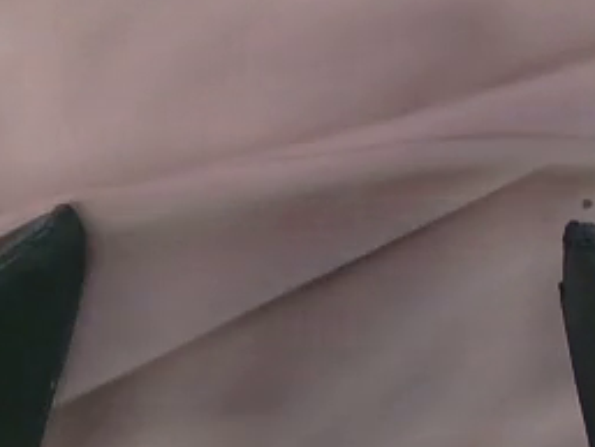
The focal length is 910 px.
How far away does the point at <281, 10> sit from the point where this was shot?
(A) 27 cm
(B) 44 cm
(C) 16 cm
C
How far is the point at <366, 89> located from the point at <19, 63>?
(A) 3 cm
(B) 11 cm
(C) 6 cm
C
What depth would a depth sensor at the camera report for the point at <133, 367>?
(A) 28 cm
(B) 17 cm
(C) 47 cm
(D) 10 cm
B
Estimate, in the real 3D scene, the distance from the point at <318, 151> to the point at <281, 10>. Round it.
3 cm
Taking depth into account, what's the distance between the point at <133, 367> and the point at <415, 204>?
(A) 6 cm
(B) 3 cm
A
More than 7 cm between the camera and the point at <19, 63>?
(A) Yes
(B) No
A
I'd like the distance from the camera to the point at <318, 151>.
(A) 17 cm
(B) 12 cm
A
